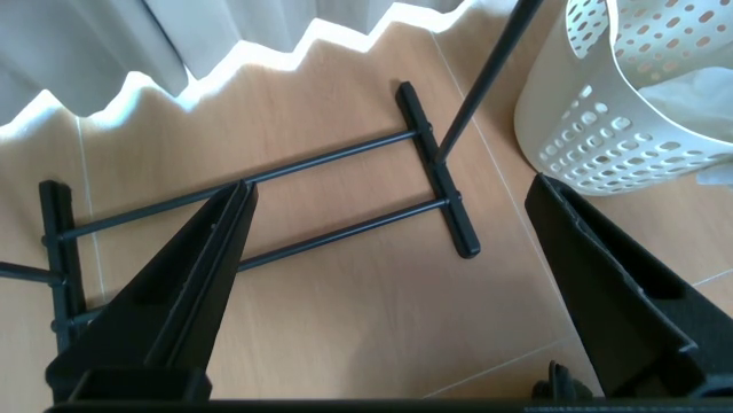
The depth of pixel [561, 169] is 71.9 centimetres.
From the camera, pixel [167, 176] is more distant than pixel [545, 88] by 12.1 centimetres.
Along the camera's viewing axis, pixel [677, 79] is 73.7 centimetres out.
